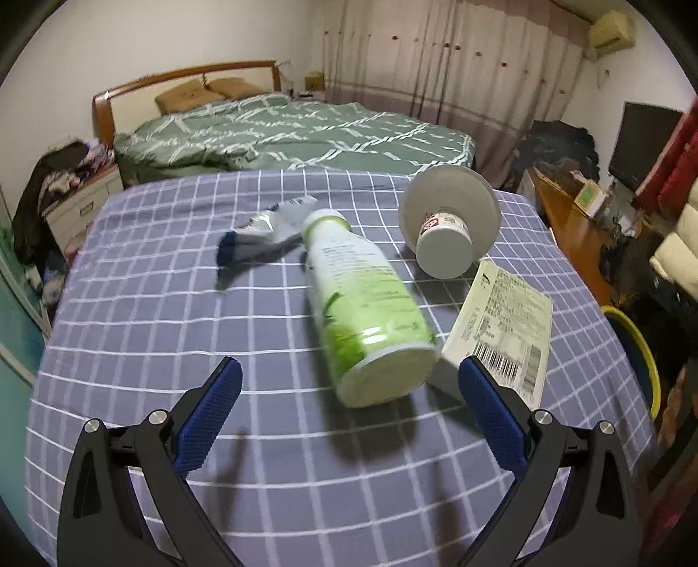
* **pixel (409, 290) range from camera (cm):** 21.5
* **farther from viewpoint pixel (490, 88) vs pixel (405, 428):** pixel (490, 88)
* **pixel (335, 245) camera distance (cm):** 16.0
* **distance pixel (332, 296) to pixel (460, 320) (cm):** 8.3
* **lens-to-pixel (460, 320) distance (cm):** 15.6
